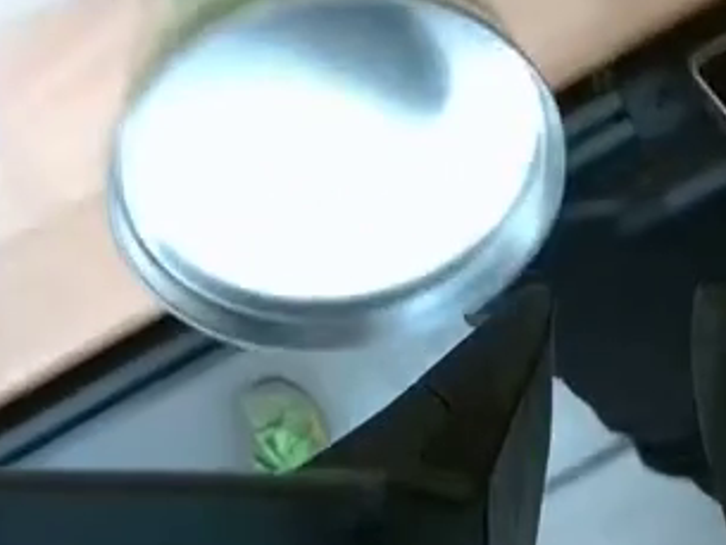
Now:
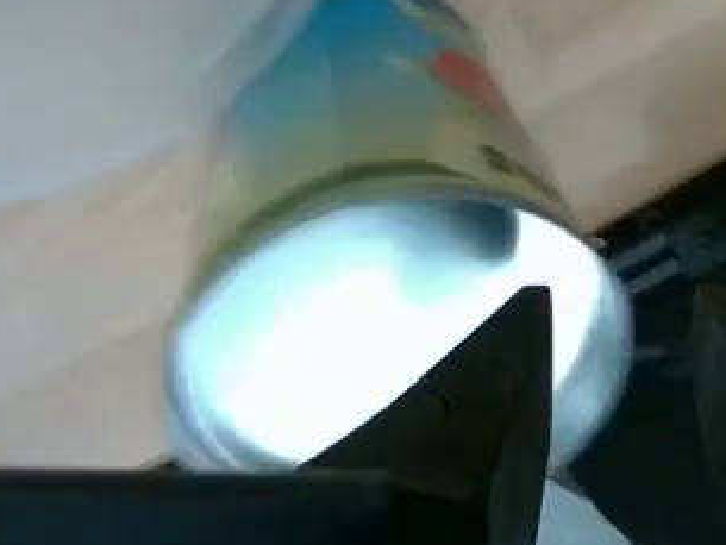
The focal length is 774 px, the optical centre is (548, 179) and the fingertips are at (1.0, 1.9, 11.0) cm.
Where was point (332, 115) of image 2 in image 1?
out of view
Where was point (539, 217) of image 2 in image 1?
[470, 23]
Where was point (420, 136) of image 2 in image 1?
out of view
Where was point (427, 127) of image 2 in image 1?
out of view
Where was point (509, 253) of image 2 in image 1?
[443, 73]
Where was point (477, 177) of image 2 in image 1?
out of view
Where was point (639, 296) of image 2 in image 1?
[592, 161]
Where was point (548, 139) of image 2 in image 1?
out of view
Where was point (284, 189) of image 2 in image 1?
out of view
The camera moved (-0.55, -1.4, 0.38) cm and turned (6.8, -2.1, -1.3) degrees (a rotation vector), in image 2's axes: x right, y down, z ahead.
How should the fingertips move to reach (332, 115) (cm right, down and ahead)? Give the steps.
In image 1: out of view, so can't triangulate
Depth by eye ≈ 12.4 cm
Right of the camera = (x - centre x) * depth / focal length = (332 - 548) * 12.4 / 774 = -3.5 cm
Down from the camera = (y - centre y) * depth / focal length = (115 - 179) * 12.4 / 774 = -1.0 cm
Offset = (right, down, depth) - fingertips = (-3.5, -1.0, 12.4) - (1.0, 1.9, 11.0) = (-4.5, -2.9, 1.4) cm
Between the fingers? no
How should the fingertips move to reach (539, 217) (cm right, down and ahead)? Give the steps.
In image 1: (470, 23)
Lens distortion: small
With the camera's turn undone = (470, 23) rotated by (-6.8, 2.1, 1.3) degrees = (502, 116)
Shift in y = 116 - 217 = -101 px
Pixels from centre = 116 - 179 = -63 px
Depth = (focal length * move down - pixels from centre * move ahead) / shift = (774 * (-1.4) - (-63) * 0.38) / (-101) = (-1083.6 - (-23.94)) / (-101) = -1059.66 / (-101) = 10.5 cm
Right of the camera = (x - centre x) * depth / focal length = (539 - 548) * 10.5 / 774 = -0.1 cm
Down from the camera = (y - centre y) * depth / focal length = (217 - 179) * 10.5 / 774 = 0.5 cm
Offset = (right, down, depth) - fingertips = (-0.1, 0.5, 10.5) - (1.0, 1.9, 11.0) = (-1.1, -1.4, -0.5) cm
Between the fingers? maybe
